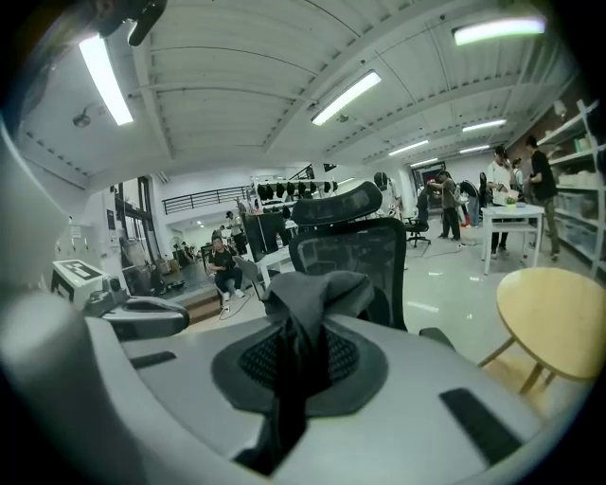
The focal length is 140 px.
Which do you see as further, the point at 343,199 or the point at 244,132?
the point at 244,132

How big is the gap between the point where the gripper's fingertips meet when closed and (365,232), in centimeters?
58.0

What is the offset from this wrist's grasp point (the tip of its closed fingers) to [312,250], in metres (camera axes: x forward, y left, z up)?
(0.573, -0.055, 0.001)

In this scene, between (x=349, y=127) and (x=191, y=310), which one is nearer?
(x=191, y=310)

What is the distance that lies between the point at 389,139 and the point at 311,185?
2885mm

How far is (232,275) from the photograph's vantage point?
2411 millimetres

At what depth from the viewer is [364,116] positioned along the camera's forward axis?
2.208 meters

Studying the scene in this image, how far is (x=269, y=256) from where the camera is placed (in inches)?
61.57

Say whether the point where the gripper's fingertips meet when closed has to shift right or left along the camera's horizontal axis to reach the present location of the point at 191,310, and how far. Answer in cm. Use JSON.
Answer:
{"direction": "left", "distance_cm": 178.5}

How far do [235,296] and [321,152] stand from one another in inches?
163.24

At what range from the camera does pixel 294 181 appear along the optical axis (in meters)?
2.609

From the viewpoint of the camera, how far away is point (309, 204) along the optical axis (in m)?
0.602

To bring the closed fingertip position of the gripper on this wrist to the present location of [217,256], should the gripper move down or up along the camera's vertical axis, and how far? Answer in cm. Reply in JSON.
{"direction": "down", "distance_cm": 24.5}

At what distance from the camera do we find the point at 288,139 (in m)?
2.758

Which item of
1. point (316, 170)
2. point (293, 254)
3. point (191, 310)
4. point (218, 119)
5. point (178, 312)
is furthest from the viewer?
point (316, 170)

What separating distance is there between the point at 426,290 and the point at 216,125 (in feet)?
12.391

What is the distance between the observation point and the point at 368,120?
93.28 inches

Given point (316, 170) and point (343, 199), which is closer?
point (343, 199)

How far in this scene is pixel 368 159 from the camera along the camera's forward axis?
14.486 ft

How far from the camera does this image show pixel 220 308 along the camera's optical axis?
1950 mm

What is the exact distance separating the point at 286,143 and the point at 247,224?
8.696 ft

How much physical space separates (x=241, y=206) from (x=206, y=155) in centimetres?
127.3

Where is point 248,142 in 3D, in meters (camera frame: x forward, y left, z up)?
(2.492, 1.112, 1.991)

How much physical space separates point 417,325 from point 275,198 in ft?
8.662

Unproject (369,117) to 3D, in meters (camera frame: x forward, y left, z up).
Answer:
(2.261, -1.382, 2.522)

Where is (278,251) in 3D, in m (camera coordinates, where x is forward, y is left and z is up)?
(1.679, 0.286, -0.139)

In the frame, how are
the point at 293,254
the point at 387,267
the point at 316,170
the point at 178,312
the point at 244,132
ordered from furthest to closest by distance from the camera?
the point at 316,170
the point at 244,132
the point at 293,254
the point at 387,267
the point at 178,312
